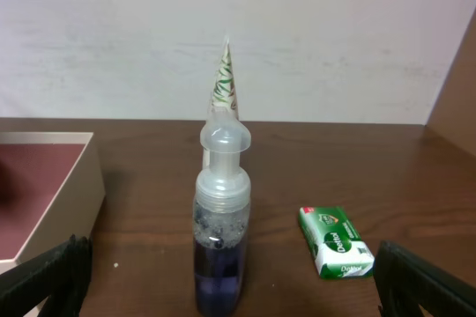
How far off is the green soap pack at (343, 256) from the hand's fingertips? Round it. 23 centimetres
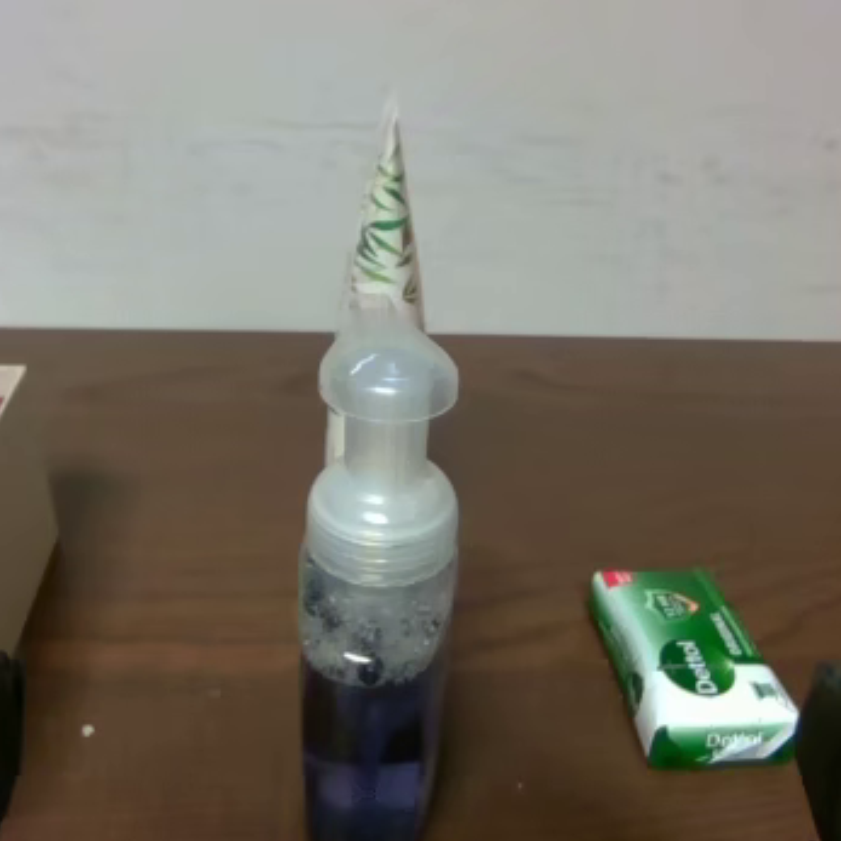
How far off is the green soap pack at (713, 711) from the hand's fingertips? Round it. 23 centimetres
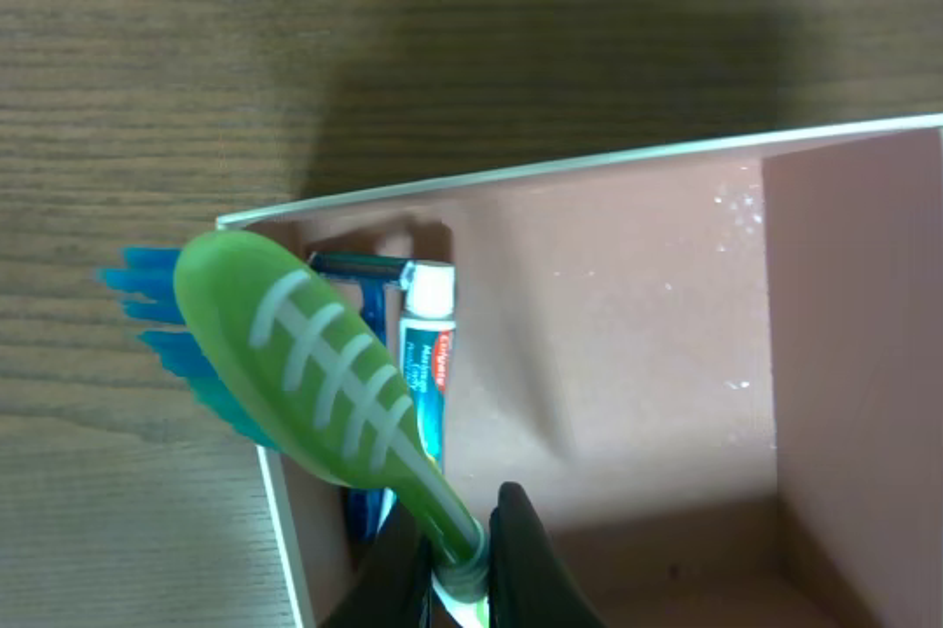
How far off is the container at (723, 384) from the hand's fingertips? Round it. 19 centimetres
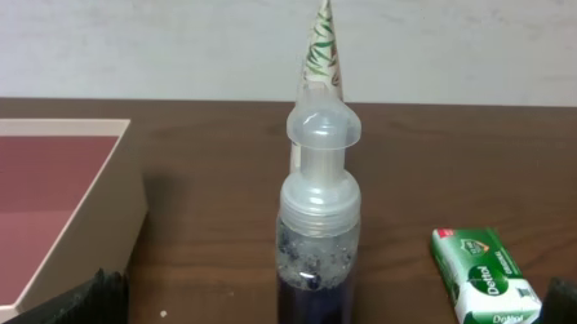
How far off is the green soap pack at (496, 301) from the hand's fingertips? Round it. 23 centimetres
